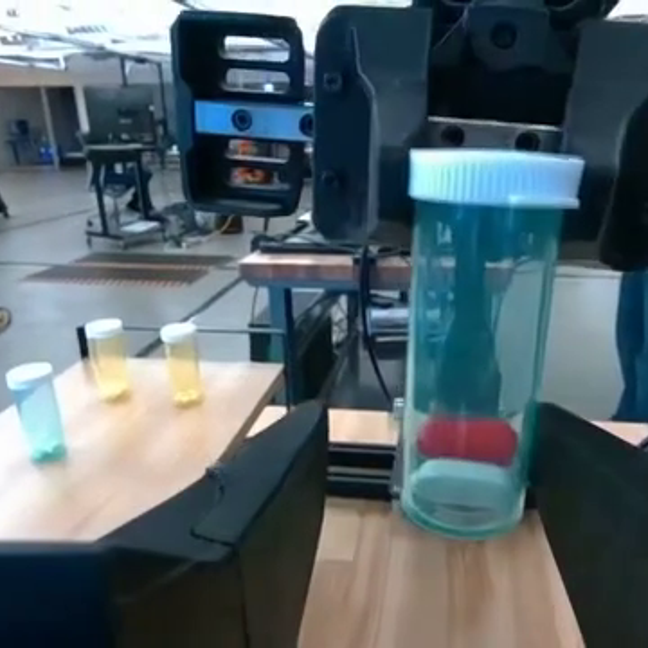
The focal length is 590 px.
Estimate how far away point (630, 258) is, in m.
0.15
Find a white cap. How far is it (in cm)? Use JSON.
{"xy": [463, 177], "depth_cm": 9.1}
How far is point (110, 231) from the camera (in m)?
5.29
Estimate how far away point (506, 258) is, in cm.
9.4
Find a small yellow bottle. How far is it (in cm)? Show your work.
Position in the image: (179, 333)
Opposite edges: (178, 322), (185, 403)
Size in pixels = √((185 − 178)² + (403 − 322)²) = 81 px
Actual size ≈ 6.5 cm
Depth = focal length × actual size / size in pixels = 590 × 6.5 / 81 = 47.3 cm
